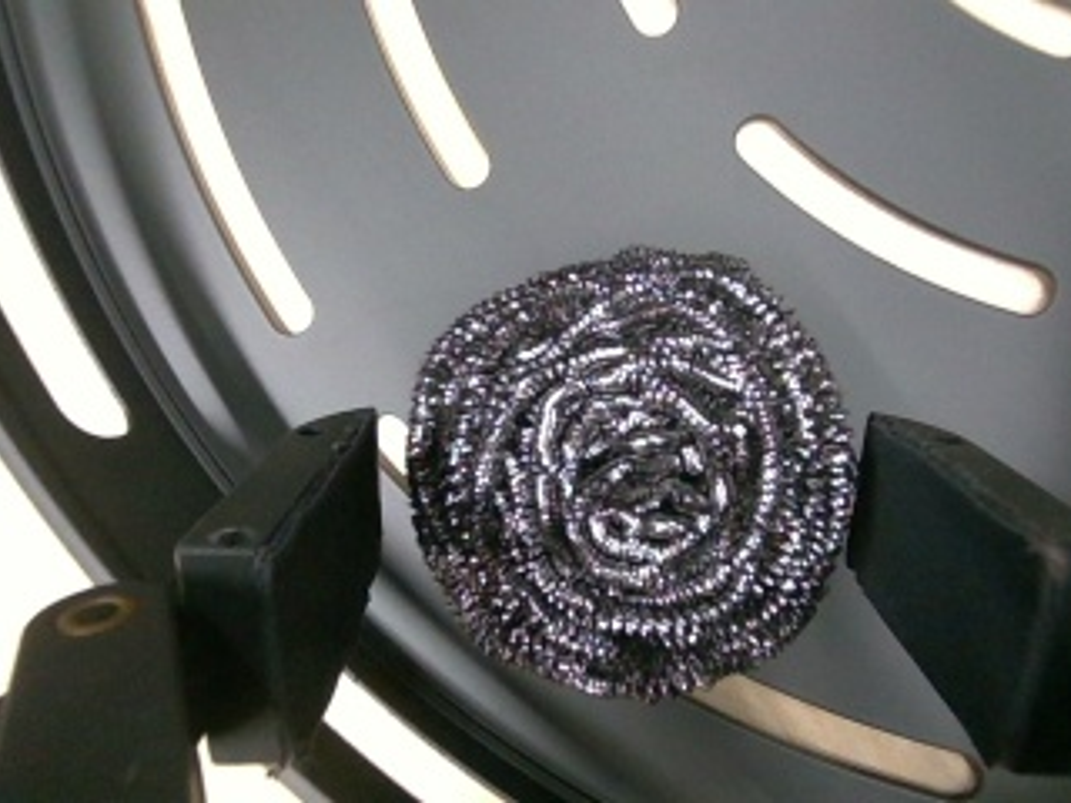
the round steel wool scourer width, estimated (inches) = 1.9
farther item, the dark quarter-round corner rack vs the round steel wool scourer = dark quarter-round corner rack
